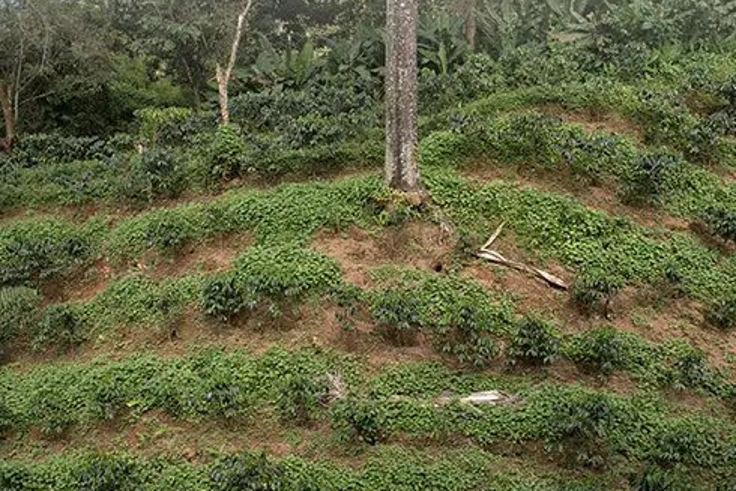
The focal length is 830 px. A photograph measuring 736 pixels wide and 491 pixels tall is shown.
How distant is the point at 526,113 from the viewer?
33.1 feet

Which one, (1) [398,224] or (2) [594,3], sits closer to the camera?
(1) [398,224]

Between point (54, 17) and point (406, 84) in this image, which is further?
point (54, 17)

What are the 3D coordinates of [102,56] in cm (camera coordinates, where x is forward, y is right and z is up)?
(1295, -416, 297)

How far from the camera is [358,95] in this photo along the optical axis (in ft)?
39.2

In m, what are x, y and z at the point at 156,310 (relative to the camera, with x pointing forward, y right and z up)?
(8.17, -2.08, -0.64)

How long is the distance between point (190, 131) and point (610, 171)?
5.82 meters

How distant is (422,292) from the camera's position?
300 inches

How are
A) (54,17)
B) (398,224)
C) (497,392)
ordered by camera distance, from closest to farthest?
(497,392)
(398,224)
(54,17)

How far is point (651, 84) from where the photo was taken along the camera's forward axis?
1069cm

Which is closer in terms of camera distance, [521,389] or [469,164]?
[521,389]

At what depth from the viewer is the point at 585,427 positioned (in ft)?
20.1

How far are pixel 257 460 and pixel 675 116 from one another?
6.52m

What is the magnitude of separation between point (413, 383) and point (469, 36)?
790 cm

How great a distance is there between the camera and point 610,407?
641 centimetres

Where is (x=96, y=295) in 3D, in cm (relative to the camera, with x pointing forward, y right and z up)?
(872, -286, -52)

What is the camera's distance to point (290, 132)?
400 inches

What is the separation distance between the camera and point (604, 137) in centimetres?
925

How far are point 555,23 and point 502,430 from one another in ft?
26.1

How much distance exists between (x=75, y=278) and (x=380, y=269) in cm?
353

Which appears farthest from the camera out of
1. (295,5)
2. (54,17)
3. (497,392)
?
(295,5)

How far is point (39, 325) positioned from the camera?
831 centimetres

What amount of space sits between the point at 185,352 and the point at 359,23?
811 centimetres
